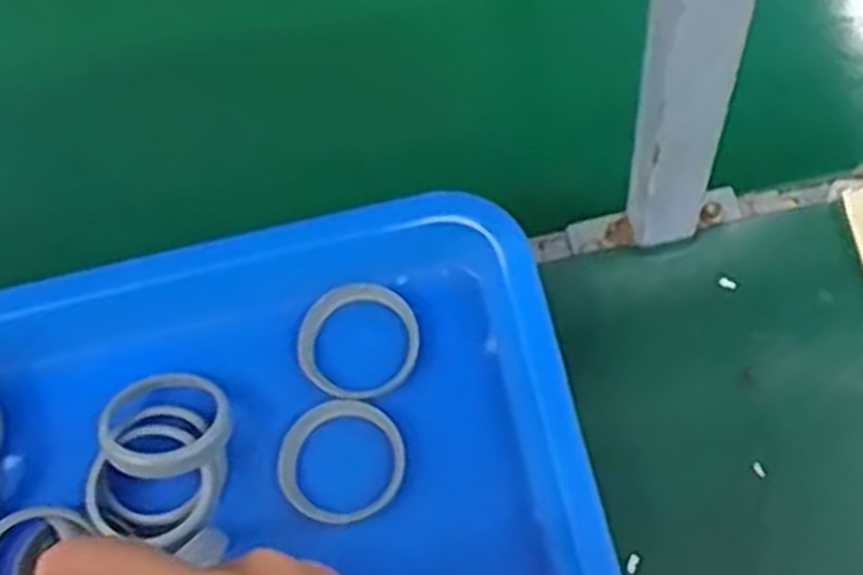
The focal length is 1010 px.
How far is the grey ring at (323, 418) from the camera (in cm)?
49.1
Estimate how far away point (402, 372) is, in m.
0.503
